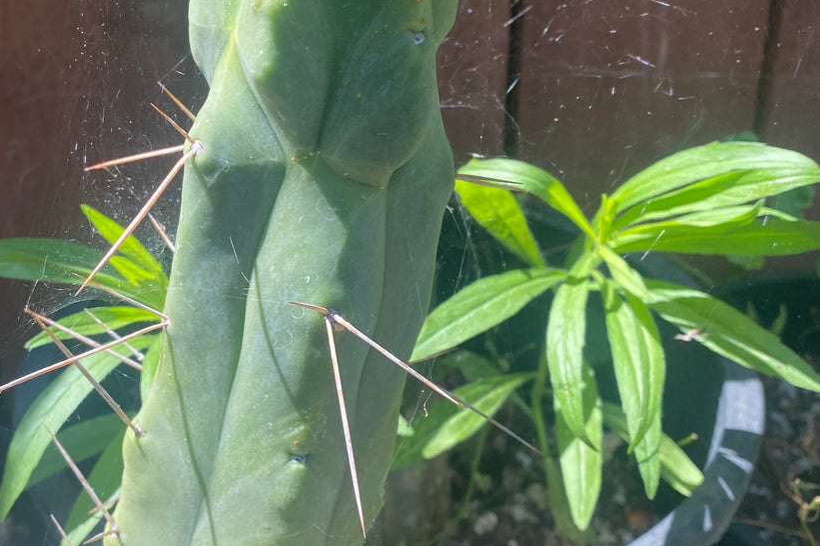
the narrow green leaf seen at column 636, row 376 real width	1.5 centimeters
